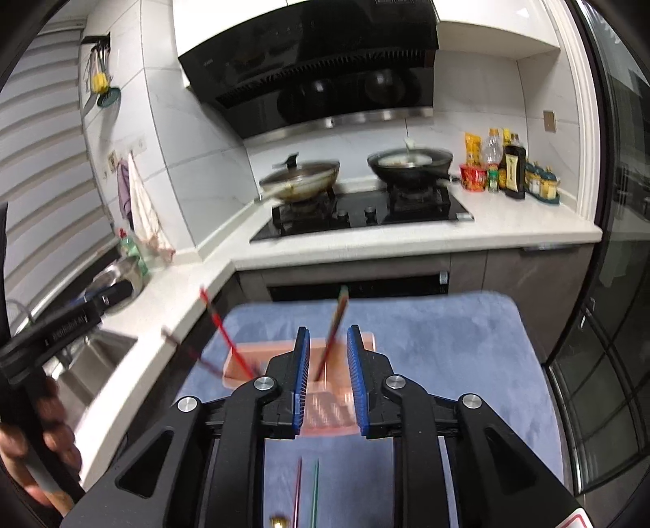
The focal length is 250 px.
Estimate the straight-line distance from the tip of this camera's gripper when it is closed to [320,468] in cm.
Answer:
28.3

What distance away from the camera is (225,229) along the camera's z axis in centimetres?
96.2

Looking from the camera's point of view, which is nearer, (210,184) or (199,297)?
(199,297)

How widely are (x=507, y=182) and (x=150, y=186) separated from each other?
4.417 ft

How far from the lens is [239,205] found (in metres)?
1.085

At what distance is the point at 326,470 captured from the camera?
0.899 ft

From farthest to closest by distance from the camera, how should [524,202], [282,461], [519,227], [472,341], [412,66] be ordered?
[524,202]
[412,66]
[519,227]
[472,341]
[282,461]

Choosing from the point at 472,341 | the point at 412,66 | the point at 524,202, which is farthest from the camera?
the point at 524,202

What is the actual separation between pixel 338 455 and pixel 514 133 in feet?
3.672

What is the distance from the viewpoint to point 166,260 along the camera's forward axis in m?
0.838

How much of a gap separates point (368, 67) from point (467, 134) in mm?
550

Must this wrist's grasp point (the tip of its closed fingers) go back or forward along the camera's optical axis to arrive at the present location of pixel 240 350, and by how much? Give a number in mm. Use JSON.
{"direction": "forward", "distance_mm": 185}

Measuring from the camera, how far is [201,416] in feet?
0.199

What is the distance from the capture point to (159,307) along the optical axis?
0.618 meters

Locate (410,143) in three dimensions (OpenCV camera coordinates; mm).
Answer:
(289, -448, 759)

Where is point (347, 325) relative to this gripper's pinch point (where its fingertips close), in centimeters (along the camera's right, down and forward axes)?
(4.1, 7.2, 38.3)

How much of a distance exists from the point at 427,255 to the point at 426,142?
0.659 metres

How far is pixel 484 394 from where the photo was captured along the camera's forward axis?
1.009 feet

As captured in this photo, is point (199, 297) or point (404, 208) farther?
point (404, 208)

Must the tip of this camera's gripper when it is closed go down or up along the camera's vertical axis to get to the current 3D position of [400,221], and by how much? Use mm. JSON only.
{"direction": "up", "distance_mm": 198}

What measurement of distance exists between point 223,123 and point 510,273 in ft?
4.243

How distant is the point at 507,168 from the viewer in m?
0.743

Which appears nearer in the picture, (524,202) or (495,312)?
(495,312)

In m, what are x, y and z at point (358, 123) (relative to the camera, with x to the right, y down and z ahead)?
(0.145, -0.680, 0.997)

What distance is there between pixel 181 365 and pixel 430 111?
1270mm

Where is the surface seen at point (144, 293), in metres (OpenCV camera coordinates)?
(-0.642, 0.072, 0.720)

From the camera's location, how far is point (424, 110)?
2.795 ft
